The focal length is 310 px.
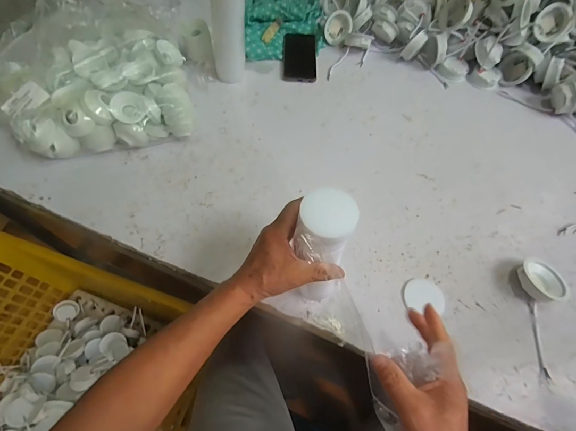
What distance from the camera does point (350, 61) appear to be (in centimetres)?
73.1

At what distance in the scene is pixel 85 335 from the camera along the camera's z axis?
100.0cm

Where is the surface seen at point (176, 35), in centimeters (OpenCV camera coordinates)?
(-23.5, -38.0, 65.3)

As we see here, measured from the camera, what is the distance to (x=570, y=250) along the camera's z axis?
512 mm

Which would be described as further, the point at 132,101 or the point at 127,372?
the point at 132,101

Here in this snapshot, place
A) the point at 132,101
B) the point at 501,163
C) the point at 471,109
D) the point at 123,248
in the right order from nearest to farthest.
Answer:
the point at 123,248 < the point at 132,101 < the point at 501,163 < the point at 471,109

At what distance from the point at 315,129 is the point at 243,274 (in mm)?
389

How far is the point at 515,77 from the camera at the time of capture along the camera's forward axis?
2.327 ft

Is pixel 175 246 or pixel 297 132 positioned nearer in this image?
pixel 175 246

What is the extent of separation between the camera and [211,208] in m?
0.53

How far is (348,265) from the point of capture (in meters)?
0.48

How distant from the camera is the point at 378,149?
1.989 ft

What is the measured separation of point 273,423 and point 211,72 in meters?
0.68

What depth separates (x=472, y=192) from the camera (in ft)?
1.84

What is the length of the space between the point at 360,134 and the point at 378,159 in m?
0.07

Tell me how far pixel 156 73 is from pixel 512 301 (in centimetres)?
73.2

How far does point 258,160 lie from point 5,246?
0.77m

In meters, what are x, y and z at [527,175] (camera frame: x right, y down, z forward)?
(0.448, -0.074, 0.581)

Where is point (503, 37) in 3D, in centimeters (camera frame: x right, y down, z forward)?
(46.9, -38.7, 67.7)

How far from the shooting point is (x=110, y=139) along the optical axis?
1.792ft

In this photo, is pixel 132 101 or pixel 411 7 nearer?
pixel 132 101

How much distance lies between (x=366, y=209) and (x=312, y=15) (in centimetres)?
56.1

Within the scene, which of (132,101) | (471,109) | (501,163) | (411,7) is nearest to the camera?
(132,101)
